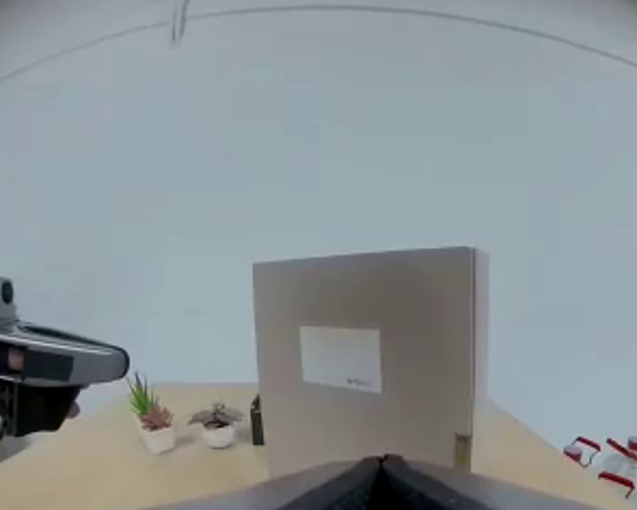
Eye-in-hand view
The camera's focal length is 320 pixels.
What's the distance to point (147, 236) from the camera position? Use a full sentence. As far as I can tell, point (147, 236) is 43.2 inches from the camera.
What's the distance to the box at (363, 355) from the camera position? Use a full sentence. As far as I can tell, the box at (363, 355) is 10.2 inches from the camera.
What's the distance to point (545, 260) from the camera position? Use a full sentence. As far as I can tell, point (545, 260) is 38.2 inches from the camera.
What's the distance to point (314, 70) from the camera position? Use a full sentence. As far as I can tell, point (314, 70) is 43.5 inches from the camera.
What's the distance to point (137, 115) from the camera position? Use a full sentence. As far as I can tell, point (137, 115) is 45.4 inches from the camera.
What's the distance to point (139, 392) from the camera position? Use a full sentence. As far as I can tell, point (139, 392) is 23.5 inches from the camera.
How far away from the viewer does point (199, 48) sit? Use a full sentence. Looking through the camera, point (199, 48) is about 45.6 inches away.
